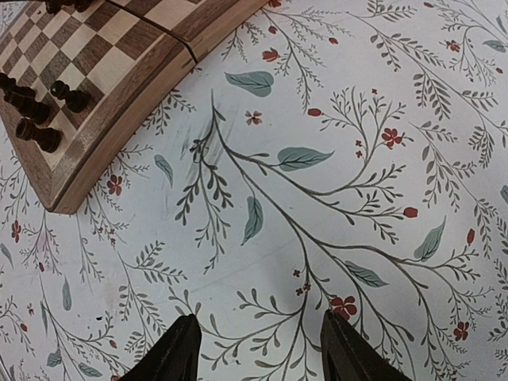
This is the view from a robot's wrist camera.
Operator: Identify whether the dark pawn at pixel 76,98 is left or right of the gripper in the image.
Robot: left
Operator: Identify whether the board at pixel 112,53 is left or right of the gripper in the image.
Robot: left
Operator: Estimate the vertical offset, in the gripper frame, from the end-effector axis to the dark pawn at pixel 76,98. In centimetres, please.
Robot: up: 7.9 cm
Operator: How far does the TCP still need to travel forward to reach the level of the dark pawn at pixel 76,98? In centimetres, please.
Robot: 9.4 cm
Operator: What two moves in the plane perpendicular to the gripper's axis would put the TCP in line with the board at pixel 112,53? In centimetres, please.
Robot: left: 10.1 cm, then up: 10.7 cm
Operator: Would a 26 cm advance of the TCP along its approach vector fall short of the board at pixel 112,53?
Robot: no
